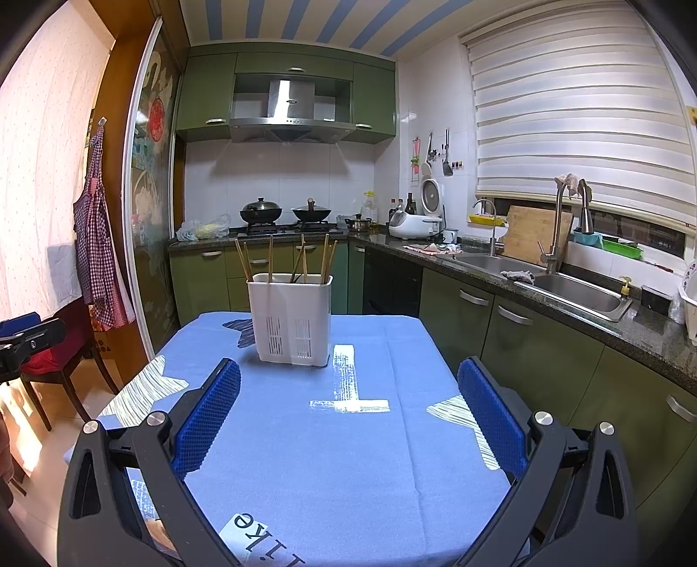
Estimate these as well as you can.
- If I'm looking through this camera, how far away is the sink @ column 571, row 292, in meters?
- Its depth is about 0.655 m.
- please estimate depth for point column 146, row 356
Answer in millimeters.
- It's 1087 mm away.
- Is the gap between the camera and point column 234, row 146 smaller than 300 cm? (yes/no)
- yes
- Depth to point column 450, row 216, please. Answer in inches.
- Depth: 64.7 in.
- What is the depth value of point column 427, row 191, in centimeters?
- Around 172.4 cm.
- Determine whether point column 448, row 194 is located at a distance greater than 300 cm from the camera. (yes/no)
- no
